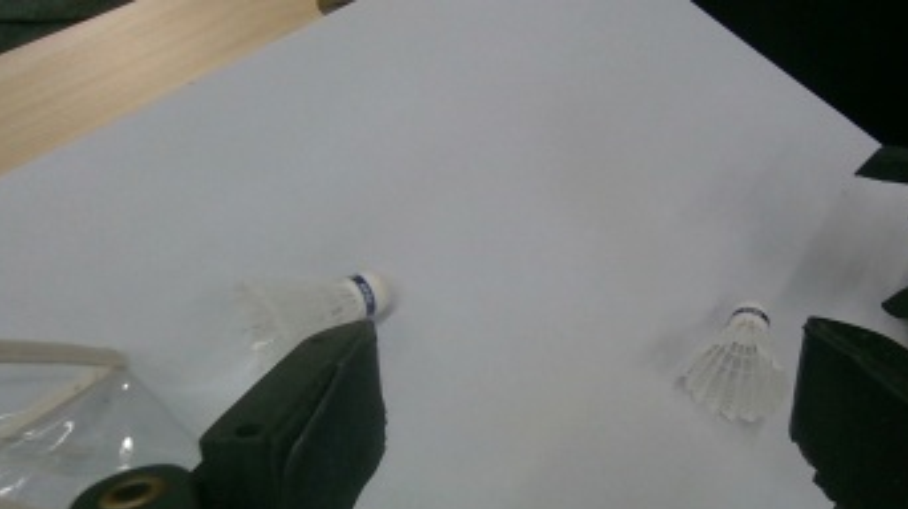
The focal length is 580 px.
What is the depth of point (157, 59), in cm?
39.0
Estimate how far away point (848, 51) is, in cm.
58.6
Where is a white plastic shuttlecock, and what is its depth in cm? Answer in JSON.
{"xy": [736, 383], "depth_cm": 38.7}
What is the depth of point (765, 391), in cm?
38.9
